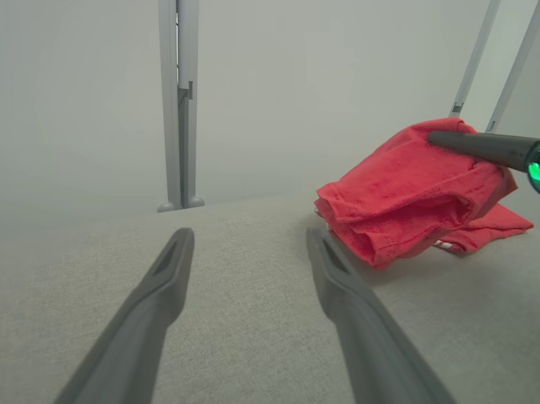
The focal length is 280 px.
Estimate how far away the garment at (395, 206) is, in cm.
24.3
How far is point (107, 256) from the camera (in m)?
0.269
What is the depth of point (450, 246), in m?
0.321
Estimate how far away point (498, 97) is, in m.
0.980
